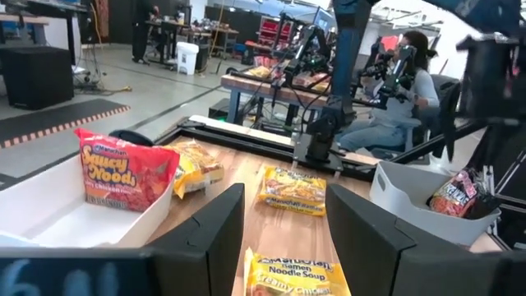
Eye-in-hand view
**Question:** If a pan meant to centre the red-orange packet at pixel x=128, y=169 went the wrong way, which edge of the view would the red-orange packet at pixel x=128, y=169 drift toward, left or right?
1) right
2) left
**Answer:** 2) left

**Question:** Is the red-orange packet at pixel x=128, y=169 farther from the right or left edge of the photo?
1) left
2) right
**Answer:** 2) right

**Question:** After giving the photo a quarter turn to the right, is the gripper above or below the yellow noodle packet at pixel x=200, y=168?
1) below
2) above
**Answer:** 1) below

